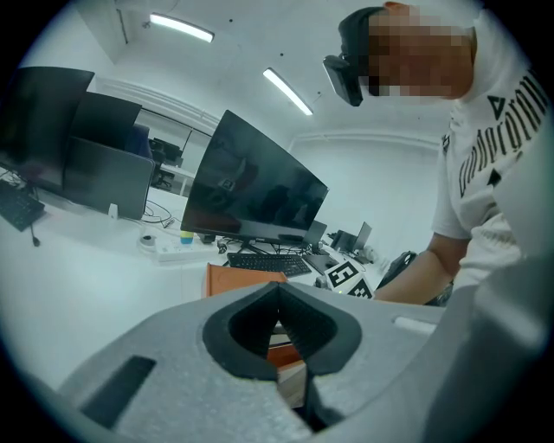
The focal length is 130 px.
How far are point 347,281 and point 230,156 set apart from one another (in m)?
0.410

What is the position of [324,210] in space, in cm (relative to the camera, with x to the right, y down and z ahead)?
(103.6, -16.9, 275.5)

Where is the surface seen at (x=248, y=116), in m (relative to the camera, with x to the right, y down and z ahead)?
(-0.740, -2.644, 2.840)

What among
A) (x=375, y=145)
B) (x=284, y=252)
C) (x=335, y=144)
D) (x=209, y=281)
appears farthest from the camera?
(x=335, y=144)

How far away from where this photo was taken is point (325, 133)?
2637 mm

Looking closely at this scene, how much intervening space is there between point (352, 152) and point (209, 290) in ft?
10.904

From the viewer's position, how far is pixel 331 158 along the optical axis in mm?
2867

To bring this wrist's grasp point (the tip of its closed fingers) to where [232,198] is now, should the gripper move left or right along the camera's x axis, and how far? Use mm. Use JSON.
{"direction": "left", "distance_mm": 151}

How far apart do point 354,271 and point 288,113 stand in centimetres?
408.1

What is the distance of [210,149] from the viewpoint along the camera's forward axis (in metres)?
0.305

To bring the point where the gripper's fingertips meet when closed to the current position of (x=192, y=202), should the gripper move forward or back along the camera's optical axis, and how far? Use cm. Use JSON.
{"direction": "forward", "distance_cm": 22.8}

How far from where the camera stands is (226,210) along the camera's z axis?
0.415m

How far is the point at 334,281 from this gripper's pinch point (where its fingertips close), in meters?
0.154

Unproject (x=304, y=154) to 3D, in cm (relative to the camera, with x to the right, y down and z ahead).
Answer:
(79.3, -184.5, 350.4)

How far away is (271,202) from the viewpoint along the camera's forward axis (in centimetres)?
50.9

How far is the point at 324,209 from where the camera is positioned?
2760mm

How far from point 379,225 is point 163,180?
15.883 ft

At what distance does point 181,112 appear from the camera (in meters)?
2.044

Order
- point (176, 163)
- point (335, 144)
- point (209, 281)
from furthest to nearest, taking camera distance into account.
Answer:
1. point (335, 144)
2. point (176, 163)
3. point (209, 281)

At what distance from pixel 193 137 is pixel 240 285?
148.97 inches

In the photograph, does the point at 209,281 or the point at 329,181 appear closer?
the point at 209,281

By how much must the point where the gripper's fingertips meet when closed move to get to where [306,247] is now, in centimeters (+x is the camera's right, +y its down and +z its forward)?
(24.3, 19.2, 94.6)

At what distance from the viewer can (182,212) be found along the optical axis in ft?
2.274

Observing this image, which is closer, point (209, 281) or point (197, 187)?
point (209, 281)

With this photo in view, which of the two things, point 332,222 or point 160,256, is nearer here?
point 160,256

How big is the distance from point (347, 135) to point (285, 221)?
9.217 feet

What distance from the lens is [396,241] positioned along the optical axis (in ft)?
5.456
